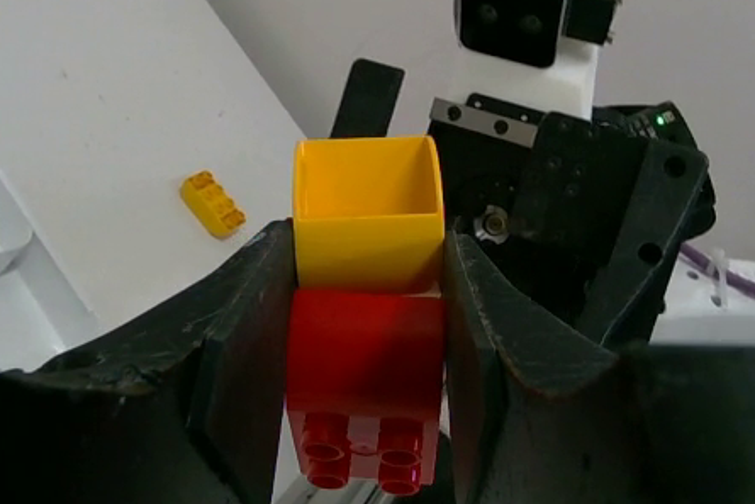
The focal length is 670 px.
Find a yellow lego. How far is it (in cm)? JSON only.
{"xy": [204, 197], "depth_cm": 60.8}
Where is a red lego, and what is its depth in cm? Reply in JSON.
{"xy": [367, 352], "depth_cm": 13.1}
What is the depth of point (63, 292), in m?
0.431
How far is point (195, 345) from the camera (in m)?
0.081
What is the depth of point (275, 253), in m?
0.125
